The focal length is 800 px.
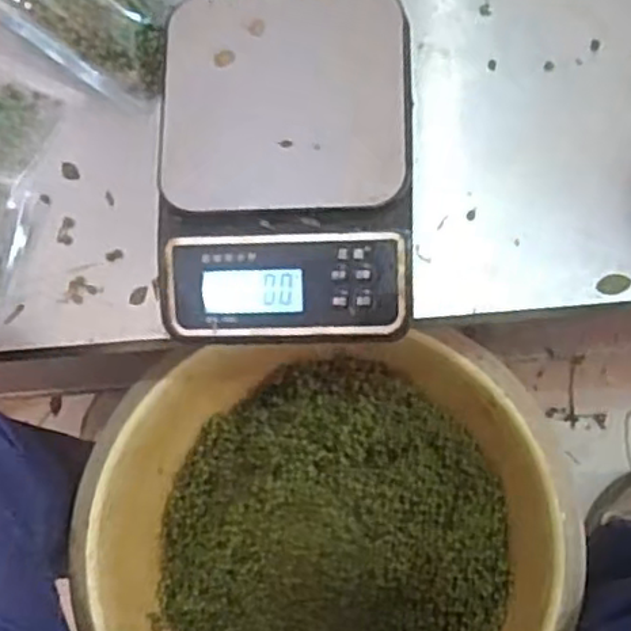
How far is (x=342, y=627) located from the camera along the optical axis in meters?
0.632

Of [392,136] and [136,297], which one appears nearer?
[392,136]

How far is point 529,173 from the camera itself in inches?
20.22

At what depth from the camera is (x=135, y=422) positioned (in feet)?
2.043

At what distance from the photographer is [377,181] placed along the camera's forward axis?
1.533ft

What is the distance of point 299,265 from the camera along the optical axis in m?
0.486

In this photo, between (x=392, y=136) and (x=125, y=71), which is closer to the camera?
(x=392, y=136)

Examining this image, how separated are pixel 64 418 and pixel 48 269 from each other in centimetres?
51.3

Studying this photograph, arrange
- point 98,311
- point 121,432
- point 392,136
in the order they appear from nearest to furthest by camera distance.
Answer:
point 392,136 → point 98,311 → point 121,432

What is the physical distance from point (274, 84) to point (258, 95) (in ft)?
0.039

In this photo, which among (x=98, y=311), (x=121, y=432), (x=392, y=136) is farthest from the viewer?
(x=121, y=432)

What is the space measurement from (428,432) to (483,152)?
25.7cm

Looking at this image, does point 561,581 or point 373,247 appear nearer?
point 373,247

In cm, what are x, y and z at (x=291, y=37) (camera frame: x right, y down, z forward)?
(-1.5, -16.7, 50.1)

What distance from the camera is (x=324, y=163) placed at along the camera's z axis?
1.550 feet

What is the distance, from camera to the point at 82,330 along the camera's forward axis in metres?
0.518

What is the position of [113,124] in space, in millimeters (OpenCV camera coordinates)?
(-138, -129, 563)

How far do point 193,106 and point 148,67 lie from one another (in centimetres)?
8.1

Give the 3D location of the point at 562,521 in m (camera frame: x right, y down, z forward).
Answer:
(0.179, 0.150, 0.569)

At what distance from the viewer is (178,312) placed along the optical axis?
0.494 m

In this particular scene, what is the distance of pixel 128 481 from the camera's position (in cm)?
62.4

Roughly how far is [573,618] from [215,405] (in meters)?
0.338

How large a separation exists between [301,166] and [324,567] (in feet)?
1.075
